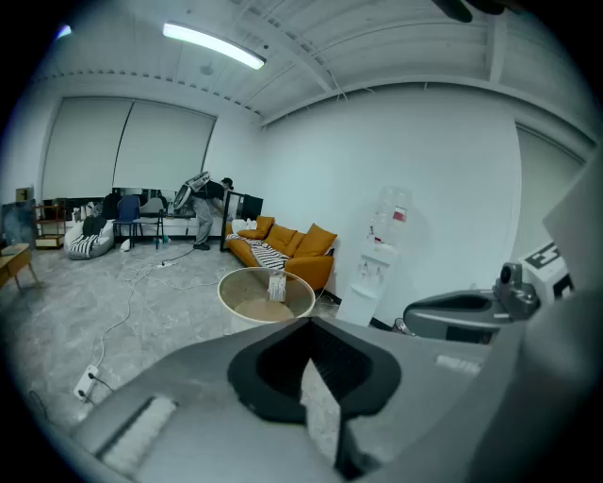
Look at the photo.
> distance camera the round table near (234, 280)
A: 0.9 m
B: 0.5 m
C: 1.7 m
A
> distance camera the surface at (218, 196)
A: 8.2 m
B: 1.1 m
C: 2.2 m
D: 4.2 m
C
> distance camera the orange sofa near (288, 248)
A: 2.8 m
B: 4.8 m
C: 1.7 m
D: 8.0 m
C
> distance camera the surface at (279, 158)
A: 4.3 m
B: 2.1 m
C: 1.1 m
D: 8.6 m
B
> distance camera the surface at (284, 314)
A: 1.0 m
B: 2.0 m
C: 0.5 m
A
> distance camera the surface at (181, 273)
A: 1.3 m
B: 3.4 m
C: 2.1 m
A
> Compute the depth of the surface at (292, 128) in camera coordinates.
A: 2.7 m
B: 1.4 m
C: 1.0 m
D: 1.9 m
D
